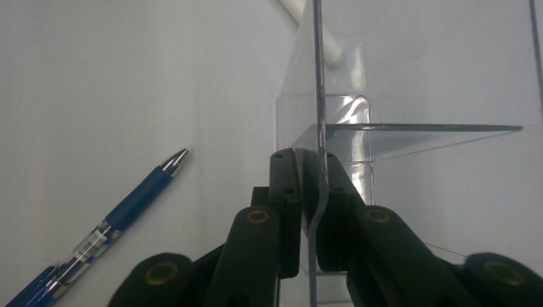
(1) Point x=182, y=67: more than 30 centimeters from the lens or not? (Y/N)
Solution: N
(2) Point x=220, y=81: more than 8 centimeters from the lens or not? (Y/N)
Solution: Y
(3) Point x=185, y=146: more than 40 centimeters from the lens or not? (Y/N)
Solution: N
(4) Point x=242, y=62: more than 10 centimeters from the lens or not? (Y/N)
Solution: Y
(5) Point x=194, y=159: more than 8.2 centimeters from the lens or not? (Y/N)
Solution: Y
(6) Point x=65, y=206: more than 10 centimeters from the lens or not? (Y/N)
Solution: Y
